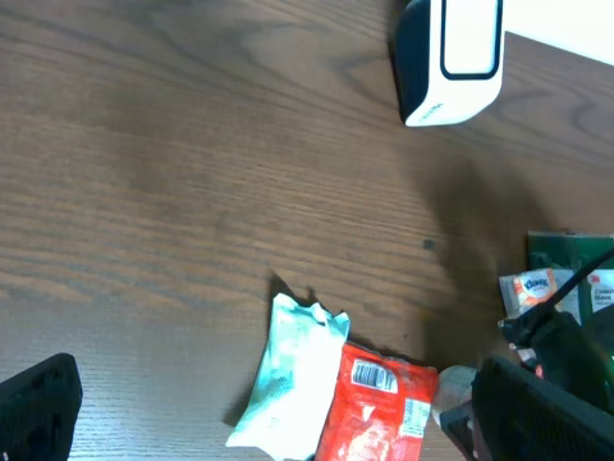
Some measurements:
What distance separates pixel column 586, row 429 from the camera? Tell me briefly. Maybe 6.5 cm.
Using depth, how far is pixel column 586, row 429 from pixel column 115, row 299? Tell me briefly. ~32.3 cm
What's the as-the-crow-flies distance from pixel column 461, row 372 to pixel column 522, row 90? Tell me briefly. Around 34.6 cm.
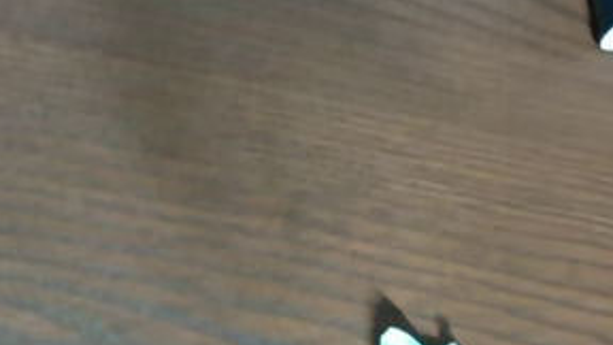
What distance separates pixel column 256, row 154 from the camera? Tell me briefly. Maybe 37.3 cm.
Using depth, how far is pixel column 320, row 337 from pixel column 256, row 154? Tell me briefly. ~10.2 cm
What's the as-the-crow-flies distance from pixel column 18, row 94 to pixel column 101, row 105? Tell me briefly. Around 3.8 cm.
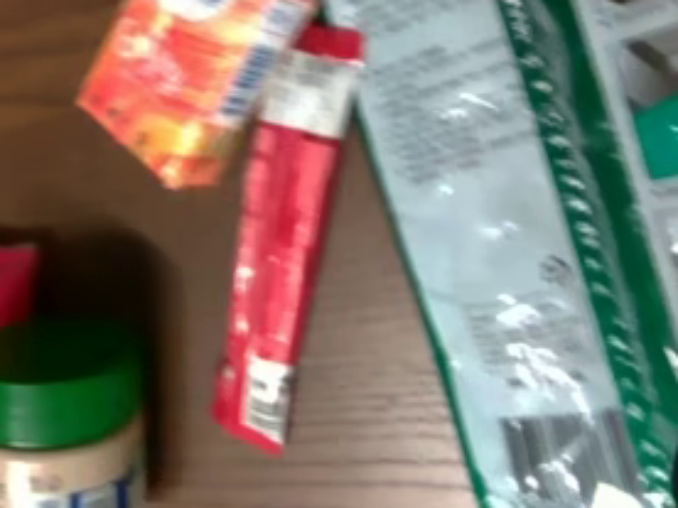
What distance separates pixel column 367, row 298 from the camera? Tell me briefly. Maybe 27.8 cm.
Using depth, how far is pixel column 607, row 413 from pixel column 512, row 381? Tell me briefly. ~2.8 cm
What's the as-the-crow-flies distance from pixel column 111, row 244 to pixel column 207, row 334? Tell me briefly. Around 5.2 cm.
